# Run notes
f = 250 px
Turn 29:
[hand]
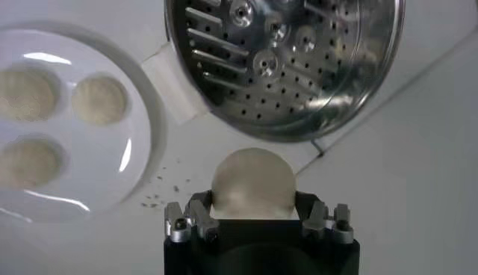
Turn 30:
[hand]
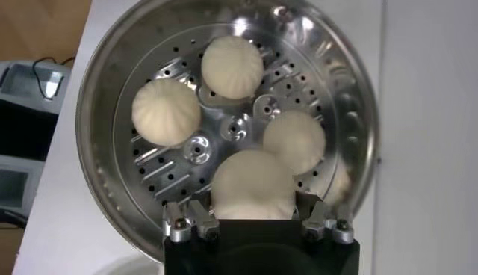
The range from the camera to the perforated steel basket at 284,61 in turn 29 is 35.9 centimeters.
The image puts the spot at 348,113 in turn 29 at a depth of 33.1 centimeters.
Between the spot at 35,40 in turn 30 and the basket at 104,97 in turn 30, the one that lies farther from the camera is the spot at 35,40 in turn 30.
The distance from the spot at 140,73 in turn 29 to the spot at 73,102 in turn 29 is 11.8 centimeters.
